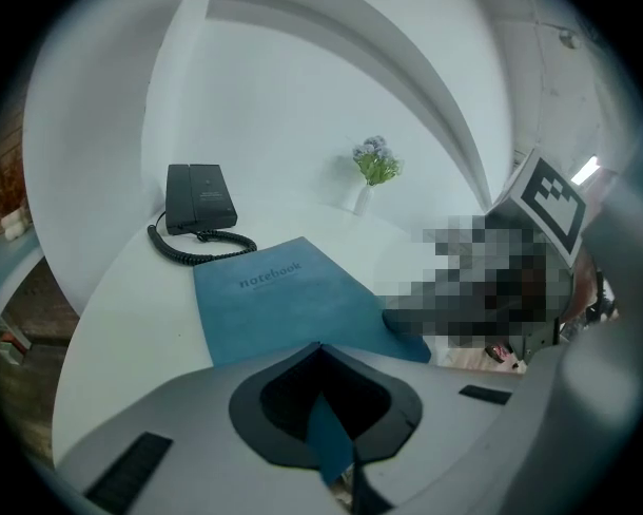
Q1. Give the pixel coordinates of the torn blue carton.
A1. The camera can't see the torn blue carton from here.

Q2. Find the black phone. Give the pixel, then the depth in cm.
A2. (200,198), 23.4 centimeters

